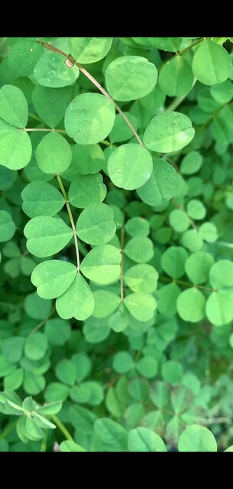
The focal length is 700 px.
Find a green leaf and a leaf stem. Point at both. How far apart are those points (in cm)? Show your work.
Green leaf: at (131, 77), depth ≈ 20.3 cm
Leaf stem: at (95, 82), depth ≈ 20.2 cm
Difference across the image ≈ 1.1 cm
Depth difference = 20.3 - 20.2 = 0.1 cm
Total distance = √(difference across the image² + depth difference²) = √(1.1² + 0.1²) = 1.1 cm
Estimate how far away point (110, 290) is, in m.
0.254
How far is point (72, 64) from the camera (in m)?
0.208
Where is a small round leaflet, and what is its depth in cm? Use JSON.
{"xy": [89, 118], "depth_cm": 20.1}
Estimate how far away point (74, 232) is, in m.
0.220
